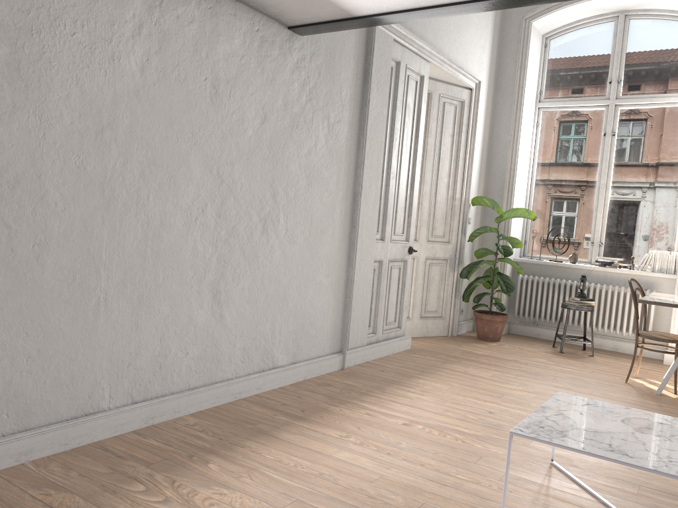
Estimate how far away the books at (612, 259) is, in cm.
678.8
